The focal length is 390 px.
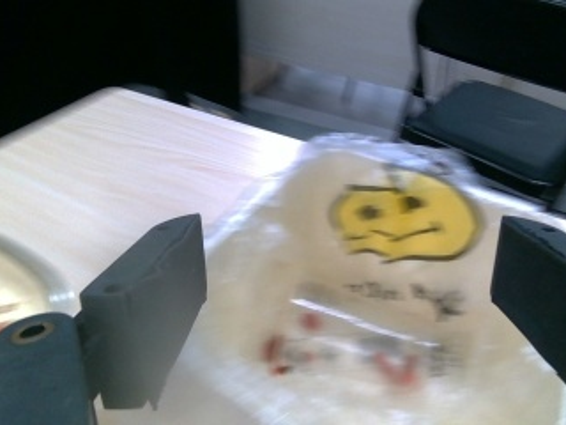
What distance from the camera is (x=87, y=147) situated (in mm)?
526

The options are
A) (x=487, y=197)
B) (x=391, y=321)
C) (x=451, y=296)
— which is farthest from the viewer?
(x=391, y=321)

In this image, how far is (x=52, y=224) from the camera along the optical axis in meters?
0.42

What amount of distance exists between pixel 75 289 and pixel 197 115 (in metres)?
0.32

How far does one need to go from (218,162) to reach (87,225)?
0.541ft

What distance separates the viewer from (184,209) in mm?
430

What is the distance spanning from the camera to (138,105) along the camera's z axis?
61.1 cm

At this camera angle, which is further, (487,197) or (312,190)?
(312,190)

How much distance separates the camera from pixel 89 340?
0.214 ft

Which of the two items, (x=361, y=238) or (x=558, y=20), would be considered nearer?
(x=361, y=238)

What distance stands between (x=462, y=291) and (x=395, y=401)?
93mm

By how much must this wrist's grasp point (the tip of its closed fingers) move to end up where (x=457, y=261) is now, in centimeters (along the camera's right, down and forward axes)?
(9.2, 2.2, 12.3)

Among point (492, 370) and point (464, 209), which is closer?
point (464, 209)

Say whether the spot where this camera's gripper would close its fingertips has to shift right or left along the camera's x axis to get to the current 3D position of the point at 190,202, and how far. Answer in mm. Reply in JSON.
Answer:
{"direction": "left", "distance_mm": 120}

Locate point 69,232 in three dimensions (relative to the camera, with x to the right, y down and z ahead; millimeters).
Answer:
(-218, 21, 411)

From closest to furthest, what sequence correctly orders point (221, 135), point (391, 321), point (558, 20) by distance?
1. point (391, 321)
2. point (221, 135)
3. point (558, 20)

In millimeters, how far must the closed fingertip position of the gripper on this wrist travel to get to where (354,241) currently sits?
167

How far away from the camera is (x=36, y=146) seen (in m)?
0.53

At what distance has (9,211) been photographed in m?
0.44

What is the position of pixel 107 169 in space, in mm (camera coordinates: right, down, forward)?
(-216, -54, 492)

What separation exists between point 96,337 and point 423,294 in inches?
9.80

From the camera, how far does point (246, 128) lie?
55.4 cm

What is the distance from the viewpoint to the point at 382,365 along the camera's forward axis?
28.6cm

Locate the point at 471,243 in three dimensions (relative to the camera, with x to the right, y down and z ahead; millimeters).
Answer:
(113, 18, 221)

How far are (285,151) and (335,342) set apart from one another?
278 millimetres

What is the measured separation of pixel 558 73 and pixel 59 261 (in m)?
0.93

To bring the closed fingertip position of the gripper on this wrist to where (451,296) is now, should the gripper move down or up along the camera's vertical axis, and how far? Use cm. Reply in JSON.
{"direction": "down", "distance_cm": 4.9}
